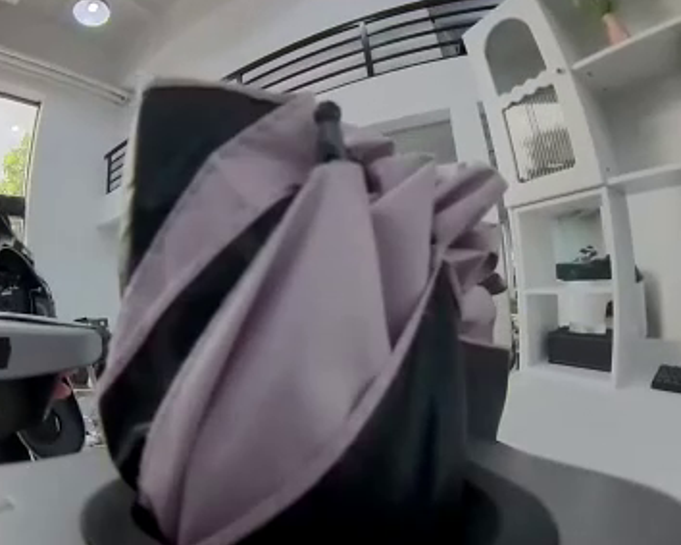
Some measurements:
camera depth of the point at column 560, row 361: 30 inches
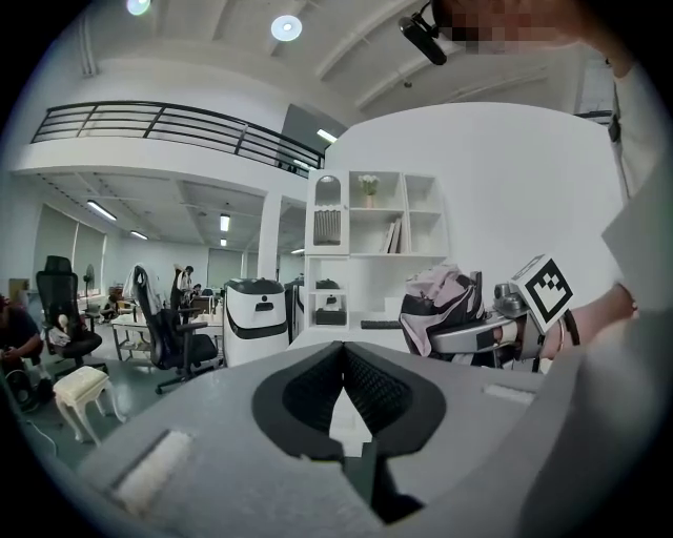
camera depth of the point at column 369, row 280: 67 inches
